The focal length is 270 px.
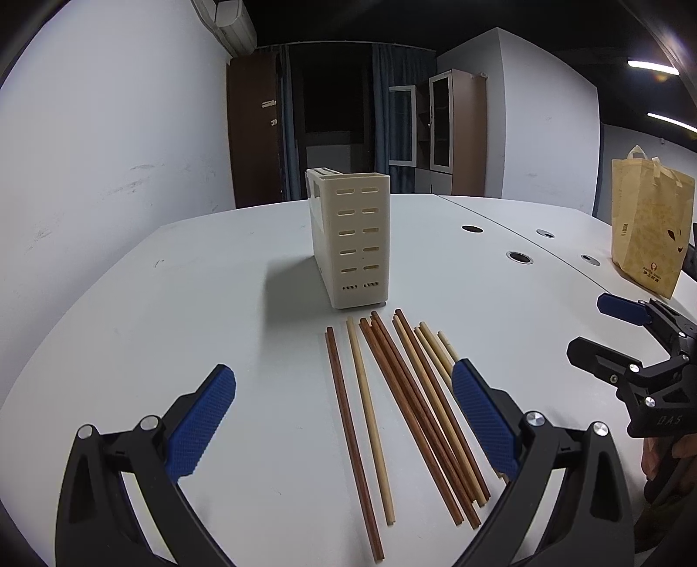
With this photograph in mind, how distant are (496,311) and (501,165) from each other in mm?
2356

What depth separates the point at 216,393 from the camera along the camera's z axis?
9.1cm

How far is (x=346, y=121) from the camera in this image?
10.311 ft

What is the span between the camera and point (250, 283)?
43.2 centimetres

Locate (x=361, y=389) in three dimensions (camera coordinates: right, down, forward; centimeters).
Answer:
(1.5, 9.0, 23.9)

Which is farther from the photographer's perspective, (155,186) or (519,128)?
(519,128)

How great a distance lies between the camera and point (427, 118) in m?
2.408

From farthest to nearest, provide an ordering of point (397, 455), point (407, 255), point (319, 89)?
point (319, 89)
point (407, 255)
point (397, 455)

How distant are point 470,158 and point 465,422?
8.629ft

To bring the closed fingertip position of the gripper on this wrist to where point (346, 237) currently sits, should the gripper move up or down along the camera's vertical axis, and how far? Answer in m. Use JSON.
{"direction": "up", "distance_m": 0.099}

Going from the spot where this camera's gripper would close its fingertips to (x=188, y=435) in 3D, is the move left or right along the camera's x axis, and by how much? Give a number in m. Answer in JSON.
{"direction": "left", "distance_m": 0.051}

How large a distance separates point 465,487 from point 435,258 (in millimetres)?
415

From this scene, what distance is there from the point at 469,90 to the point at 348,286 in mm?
2649

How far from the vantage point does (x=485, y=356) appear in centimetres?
26.5

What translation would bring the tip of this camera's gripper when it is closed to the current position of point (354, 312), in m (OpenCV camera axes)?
(0.012, -0.009, 0.220)

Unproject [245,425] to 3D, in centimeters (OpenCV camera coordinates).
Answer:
(-8.8, 11.6, 20.4)

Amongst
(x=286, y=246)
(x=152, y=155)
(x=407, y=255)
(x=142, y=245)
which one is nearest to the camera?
(x=407, y=255)

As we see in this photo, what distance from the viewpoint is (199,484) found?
147mm

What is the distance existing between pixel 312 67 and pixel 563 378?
3950 millimetres

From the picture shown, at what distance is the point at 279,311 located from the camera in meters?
0.358

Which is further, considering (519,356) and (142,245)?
(142,245)

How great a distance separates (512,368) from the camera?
244 mm

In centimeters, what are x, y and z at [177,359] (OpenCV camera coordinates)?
(-20.4, 8.0, 27.1)

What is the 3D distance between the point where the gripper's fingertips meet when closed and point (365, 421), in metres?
0.110

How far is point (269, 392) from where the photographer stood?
0.238m

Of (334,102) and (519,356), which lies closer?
(519,356)

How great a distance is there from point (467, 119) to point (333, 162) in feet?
6.799
